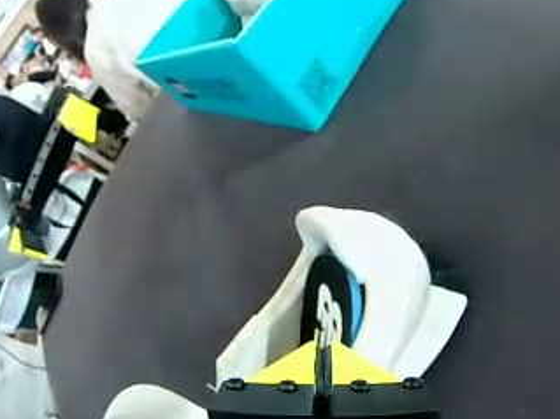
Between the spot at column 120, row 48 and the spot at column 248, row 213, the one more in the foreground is the spot at column 248, row 213.
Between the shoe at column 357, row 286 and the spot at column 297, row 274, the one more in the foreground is the shoe at column 357, row 286.
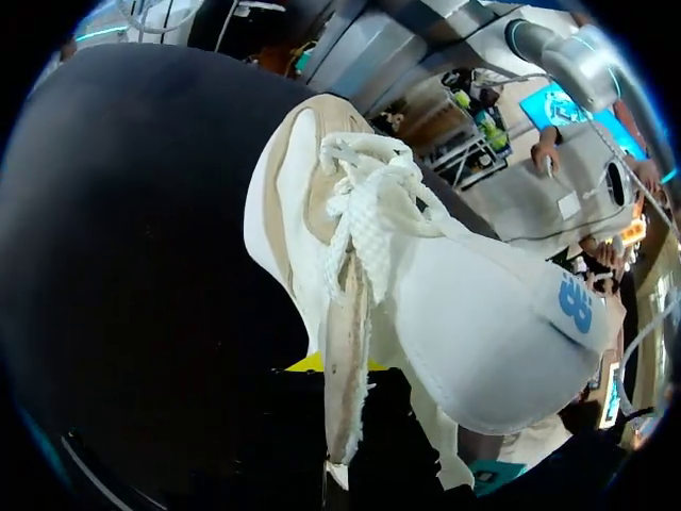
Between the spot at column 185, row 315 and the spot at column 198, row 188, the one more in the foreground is the spot at column 185, row 315.
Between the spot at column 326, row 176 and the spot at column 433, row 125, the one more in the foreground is the spot at column 326, row 176.
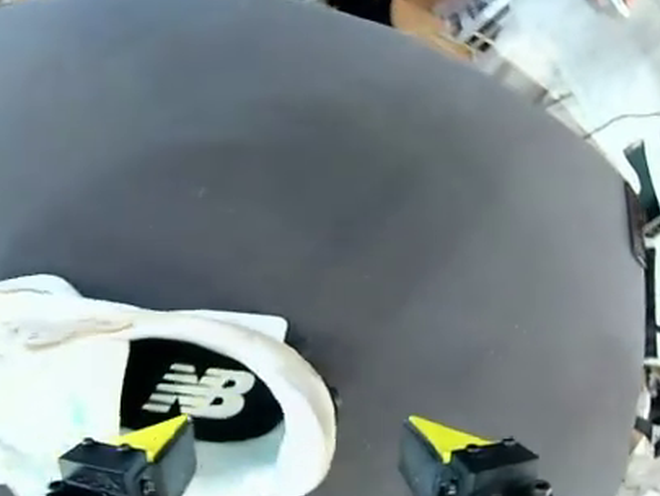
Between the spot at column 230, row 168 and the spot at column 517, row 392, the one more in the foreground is the spot at column 230, row 168.
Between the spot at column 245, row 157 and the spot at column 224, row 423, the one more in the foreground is the spot at column 224, row 423.
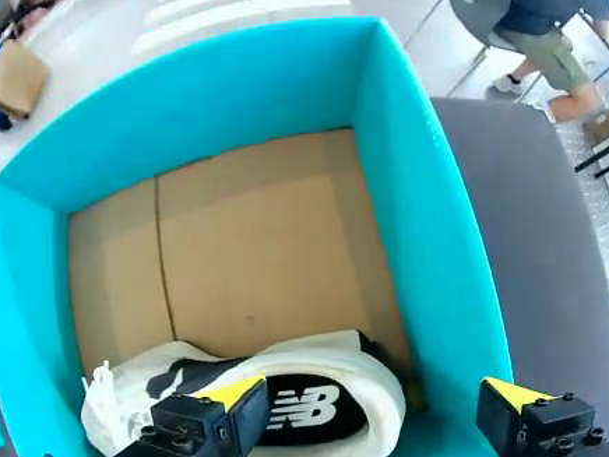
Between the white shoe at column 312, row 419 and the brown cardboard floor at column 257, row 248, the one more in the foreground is the white shoe.
